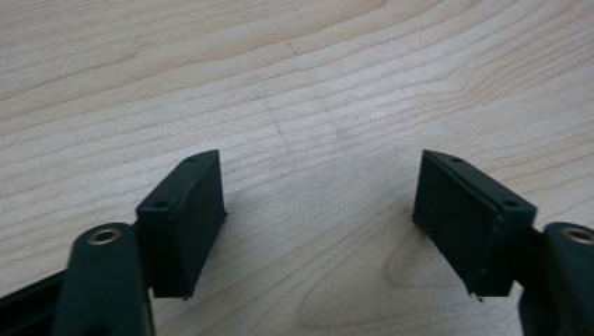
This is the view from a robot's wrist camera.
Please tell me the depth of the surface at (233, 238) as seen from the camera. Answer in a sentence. Along the camera's viewing axis, the surface at (233, 238) is 10.0 cm out.
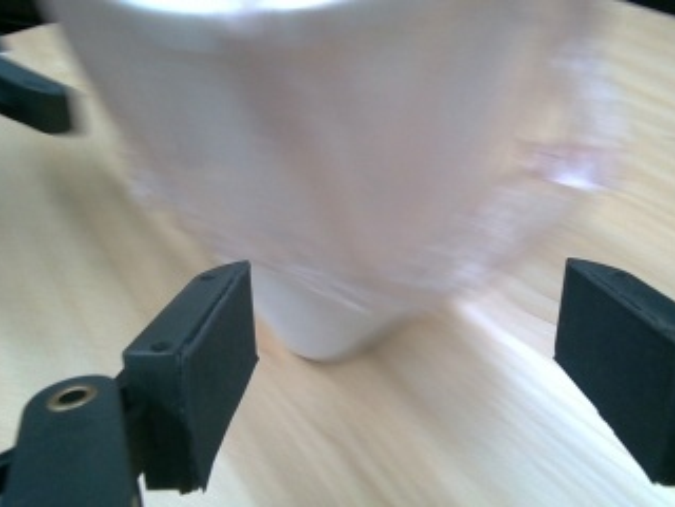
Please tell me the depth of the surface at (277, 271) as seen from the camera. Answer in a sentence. Along the camera's viewing axis, the surface at (277, 271) is 18.5 cm out.
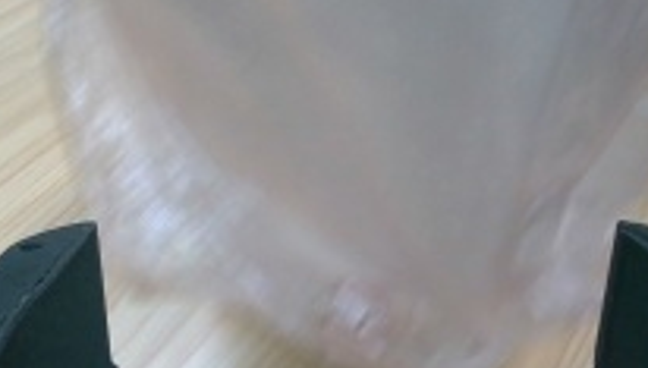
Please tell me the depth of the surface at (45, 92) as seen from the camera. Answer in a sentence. Along the camera's viewing axis, the surface at (45, 92) is 32.2 cm out.
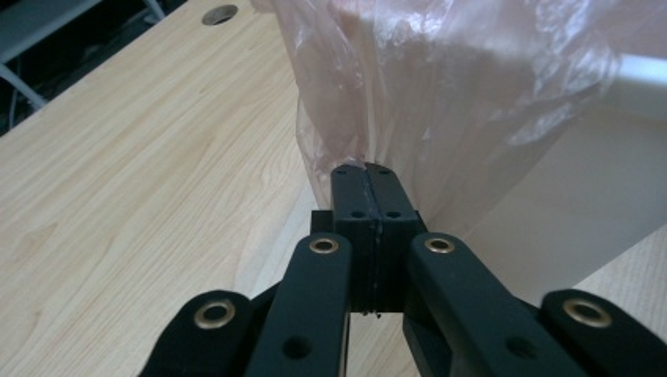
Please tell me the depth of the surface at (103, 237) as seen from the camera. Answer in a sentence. Along the camera's viewing axis, the surface at (103, 237) is 26.1 cm out.
